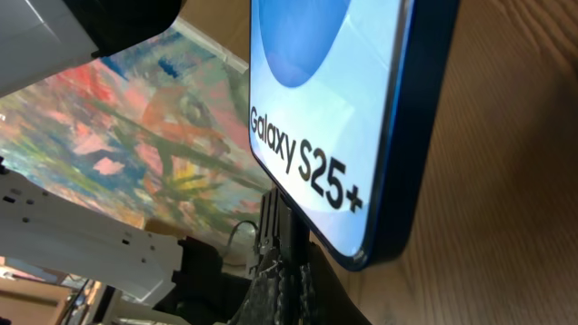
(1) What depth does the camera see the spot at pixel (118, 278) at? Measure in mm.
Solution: Depth: 302 millimetres.
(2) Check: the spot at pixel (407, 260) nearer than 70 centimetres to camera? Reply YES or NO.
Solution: YES.
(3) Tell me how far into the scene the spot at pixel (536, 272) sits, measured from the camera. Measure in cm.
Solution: 21.7 centimetres.
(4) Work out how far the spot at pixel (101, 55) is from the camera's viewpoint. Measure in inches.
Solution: The camera is 6.8 inches from the spot at pixel (101, 55).
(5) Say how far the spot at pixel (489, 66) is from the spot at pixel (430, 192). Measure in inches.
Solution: Approximately 6.1 inches.
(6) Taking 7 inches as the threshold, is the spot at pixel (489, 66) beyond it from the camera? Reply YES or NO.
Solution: YES.
